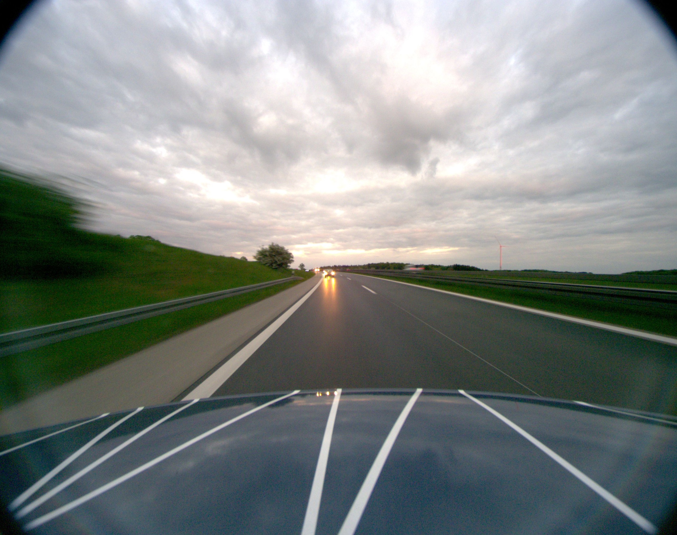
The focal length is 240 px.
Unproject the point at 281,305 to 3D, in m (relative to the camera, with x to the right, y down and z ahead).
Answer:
(-2.67, 1.62, 10.91)

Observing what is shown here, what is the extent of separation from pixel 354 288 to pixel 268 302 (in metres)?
8.27

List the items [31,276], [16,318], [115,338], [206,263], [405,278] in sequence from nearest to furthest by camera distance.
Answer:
1. [115,338]
2. [16,318]
3. [31,276]
4. [206,263]
5. [405,278]

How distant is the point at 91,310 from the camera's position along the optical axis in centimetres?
736

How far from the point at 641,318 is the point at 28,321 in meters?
15.4

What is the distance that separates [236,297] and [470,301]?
10.1m

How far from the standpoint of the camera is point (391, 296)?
42.6 ft

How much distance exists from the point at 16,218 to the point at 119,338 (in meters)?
7.38

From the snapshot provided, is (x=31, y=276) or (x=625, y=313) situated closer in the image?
(x=625, y=313)

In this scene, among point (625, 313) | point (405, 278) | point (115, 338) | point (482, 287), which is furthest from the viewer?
point (405, 278)

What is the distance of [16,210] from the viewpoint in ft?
26.7

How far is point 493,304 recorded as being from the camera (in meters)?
9.33

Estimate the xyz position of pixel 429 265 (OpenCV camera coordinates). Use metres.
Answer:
(15.03, -0.88, 40.02)

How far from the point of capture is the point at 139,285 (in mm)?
10573

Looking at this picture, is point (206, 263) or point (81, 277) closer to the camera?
point (81, 277)

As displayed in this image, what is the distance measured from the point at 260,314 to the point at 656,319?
1098 cm

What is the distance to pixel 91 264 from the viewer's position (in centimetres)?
929

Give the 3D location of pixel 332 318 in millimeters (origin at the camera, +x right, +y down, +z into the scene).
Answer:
(-255, 1590, 7800)

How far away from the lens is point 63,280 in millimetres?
8158

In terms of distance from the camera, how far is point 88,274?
9081 mm

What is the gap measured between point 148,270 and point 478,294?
670 inches

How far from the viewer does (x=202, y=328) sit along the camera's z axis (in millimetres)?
6795

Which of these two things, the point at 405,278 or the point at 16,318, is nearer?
the point at 16,318
